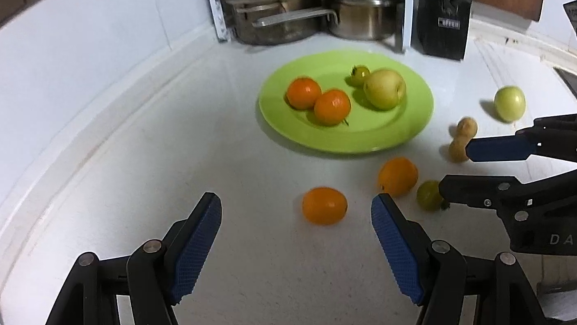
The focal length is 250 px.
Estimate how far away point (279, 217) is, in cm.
21.0
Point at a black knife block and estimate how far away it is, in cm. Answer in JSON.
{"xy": [447, 4], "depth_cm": 34.1}
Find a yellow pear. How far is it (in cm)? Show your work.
Position in the image: (384, 89)
Edges: (373, 71), (396, 106)
Size in the image = sqrt((396 - 373)^2 + (106 - 71)^2) = 42 px
Physical size ≈ 4.9 cm
Depth = focal length * physical size / size in the image = 250 * 4.9 / 42 = 29.2 cm
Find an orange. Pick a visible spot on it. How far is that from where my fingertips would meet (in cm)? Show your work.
Where the fingertips would meet: pixel (295, 196), depth ≈ 13.1 cm
Orange: pixel (324, 205), depth ≈ 18.6 cm
Forward = object depth - fingertip depth = 18.6 - 13.1 = 5.5 cm
Right of the fingertips ≈ 2.2 cm
Down from the fingertips ≈ 2.3 cm
Straight-line distance = sqrt(forward^2 + right^2 + down^2) = sqrt(5.5^2 + 2.2^2 + 2.3^2) = 6.4 cm
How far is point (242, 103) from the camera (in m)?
0.35
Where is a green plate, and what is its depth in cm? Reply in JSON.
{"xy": [406, 123], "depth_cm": 26.1}
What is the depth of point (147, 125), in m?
0.34
